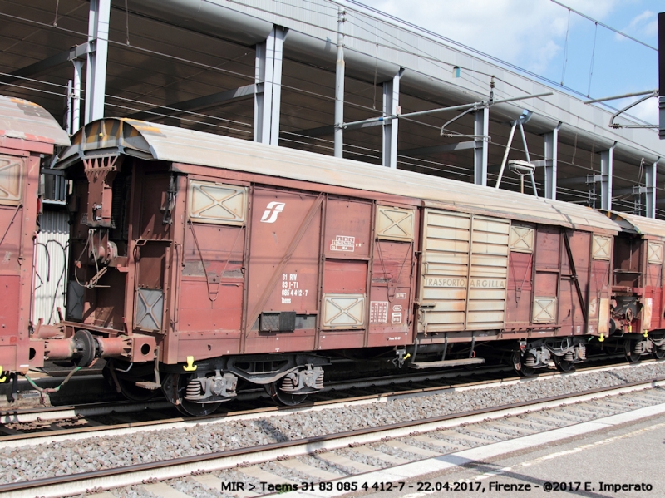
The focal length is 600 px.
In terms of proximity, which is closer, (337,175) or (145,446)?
(145,446)

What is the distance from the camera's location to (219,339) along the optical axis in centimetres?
842

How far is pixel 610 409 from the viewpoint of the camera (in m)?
11.2

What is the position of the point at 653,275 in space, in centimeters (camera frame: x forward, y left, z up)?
(1739, -924, -77)

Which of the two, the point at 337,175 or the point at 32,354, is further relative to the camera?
the point at 337,175

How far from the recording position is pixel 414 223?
1086cm

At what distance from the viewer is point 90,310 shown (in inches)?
366

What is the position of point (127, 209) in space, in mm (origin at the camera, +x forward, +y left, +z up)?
(8758, 2969, 578)

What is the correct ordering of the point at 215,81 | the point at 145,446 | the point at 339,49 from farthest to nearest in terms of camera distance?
the point at 215,81, the point at 339,49, the point at 145,446

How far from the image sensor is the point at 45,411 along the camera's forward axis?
8430mm

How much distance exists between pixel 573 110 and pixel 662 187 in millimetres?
24316

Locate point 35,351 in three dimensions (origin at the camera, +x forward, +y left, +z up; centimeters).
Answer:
(723, 356, -122)

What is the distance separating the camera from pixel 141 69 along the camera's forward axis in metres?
23.0

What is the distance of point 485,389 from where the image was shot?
12.4 metres

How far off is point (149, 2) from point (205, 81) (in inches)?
315

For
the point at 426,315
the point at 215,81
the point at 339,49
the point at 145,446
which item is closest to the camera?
the point at 145,446

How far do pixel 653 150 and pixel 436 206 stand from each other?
3300 cm

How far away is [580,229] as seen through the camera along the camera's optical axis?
47.8 ft

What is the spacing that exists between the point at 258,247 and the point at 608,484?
211 inches

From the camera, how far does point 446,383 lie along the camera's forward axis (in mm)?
12930

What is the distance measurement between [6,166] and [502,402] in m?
9.17

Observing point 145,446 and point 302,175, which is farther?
point 302,175

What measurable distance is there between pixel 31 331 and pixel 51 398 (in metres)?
2.77
